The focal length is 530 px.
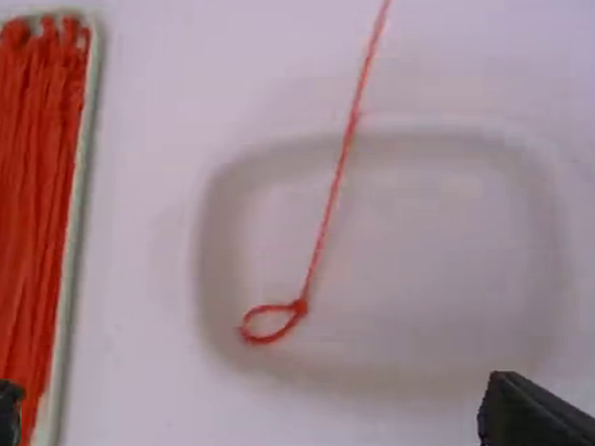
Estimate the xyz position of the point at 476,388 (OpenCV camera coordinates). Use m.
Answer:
(0.090, 0.084, 0.276)

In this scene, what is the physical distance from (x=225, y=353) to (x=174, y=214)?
0.095 m

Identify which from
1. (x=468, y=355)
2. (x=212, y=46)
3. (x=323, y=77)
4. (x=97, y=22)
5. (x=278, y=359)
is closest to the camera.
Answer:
(x=468, y=355)

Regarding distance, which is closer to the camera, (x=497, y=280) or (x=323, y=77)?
(x=497, y=280)

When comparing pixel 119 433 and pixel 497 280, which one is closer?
pixel 497 280

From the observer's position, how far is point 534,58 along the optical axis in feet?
0.968

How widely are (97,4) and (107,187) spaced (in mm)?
147

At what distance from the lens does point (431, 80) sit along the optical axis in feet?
1.013

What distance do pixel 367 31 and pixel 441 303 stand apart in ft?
0.547

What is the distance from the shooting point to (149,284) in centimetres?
33.9

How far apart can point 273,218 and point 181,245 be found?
60 mm

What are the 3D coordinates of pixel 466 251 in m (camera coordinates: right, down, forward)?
(0.088, 0.015, 0.287)

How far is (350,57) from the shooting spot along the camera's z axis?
324mm

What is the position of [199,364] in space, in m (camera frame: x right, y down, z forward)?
(-0.060, 0.087, 0.321)

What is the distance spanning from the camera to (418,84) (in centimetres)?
31.0

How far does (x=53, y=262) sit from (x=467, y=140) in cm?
27.6

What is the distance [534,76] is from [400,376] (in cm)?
17.7

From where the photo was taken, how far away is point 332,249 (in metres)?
0.308

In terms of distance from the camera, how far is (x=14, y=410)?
0.090 m

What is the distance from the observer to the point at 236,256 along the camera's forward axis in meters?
0.319

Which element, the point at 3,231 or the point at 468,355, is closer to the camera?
the point at 468,355

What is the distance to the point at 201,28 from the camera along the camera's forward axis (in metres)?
0.358

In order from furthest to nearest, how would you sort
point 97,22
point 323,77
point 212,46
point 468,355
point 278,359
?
point 97,22, point 212,46, point 323,77, point 278,359, point 468,355
